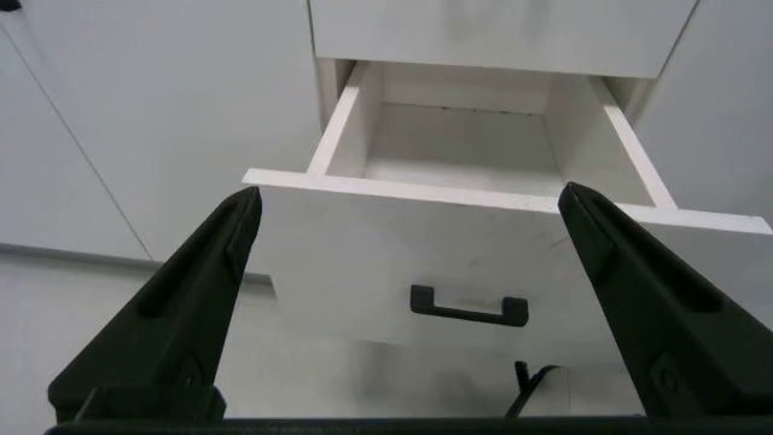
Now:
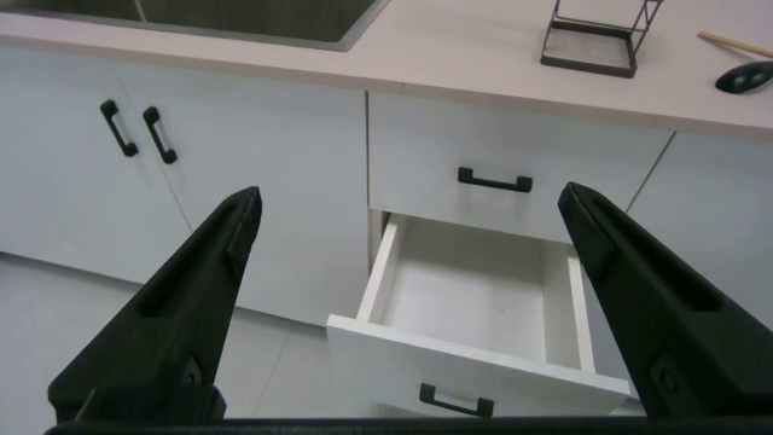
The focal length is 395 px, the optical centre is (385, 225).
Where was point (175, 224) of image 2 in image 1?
[52, 134]
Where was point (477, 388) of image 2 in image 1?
[501, 278]
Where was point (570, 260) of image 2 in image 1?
[607, 108]
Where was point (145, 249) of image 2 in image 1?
[23, 187]
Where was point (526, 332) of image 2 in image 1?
hidden
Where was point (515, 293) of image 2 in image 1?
[526, 186]
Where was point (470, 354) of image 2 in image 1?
[491, 201]
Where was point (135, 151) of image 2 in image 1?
out of view
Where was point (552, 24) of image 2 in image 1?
out of view
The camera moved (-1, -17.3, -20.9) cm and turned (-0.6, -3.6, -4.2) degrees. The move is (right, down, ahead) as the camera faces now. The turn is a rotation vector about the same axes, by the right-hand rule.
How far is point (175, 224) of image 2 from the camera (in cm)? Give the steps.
Match in image 1: (52, 134)
Lens distortion: small
Without the rotation = (52, 134) rotated by (0.6, 3.6, 4.2) degrees = (99, 112)
Shift in y = 112 - 224 = -112 px
Pixels from centre = 112 - 225 = -113 px
Depth = (focal length * move down - pixels from centre * move ahead) / shift = (395 * (-17.3) - (-113) * (-20.9)) / (-112) = (-6833.5 - 2361.7) / (-112) = -9195.2 / (-112) = 82.1 cm
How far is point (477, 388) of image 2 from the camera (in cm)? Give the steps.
Match in image 1: (501, 278)
Lens distortion: small
Without the rotation = (501, 278) rotated by (0.6, 3.6, 4.2) degrees = (524, 284)
Shift in y = 284 - 388 = -104 px
Pixels from centre = 284 - 225 = 59 px
Depth = (focal length * move down - pixels from centre * move ahead) / shift = (395 * (-17.3) - 59 * (-20.9)) / (-104) = (-6833.5 - (-1233.1)) / (-104) = -5600.4 / (-104) = 53.8 cm
